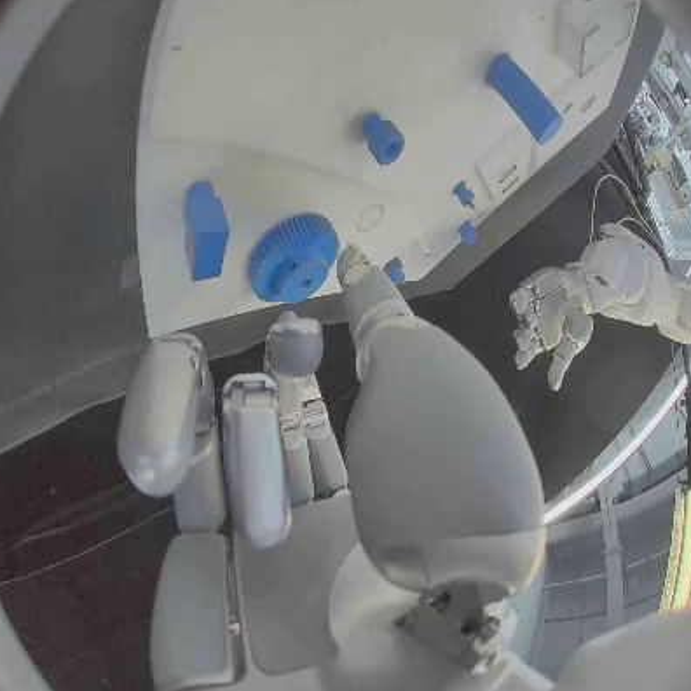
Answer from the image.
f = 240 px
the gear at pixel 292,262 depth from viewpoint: 12.6 centimetres
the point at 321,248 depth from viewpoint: 13.8 centimetres
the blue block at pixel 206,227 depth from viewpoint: 6.7 centimetres
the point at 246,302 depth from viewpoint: 16.3 centimetres
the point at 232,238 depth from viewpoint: 10.8 centimetres
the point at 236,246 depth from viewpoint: 11.4 centimetres
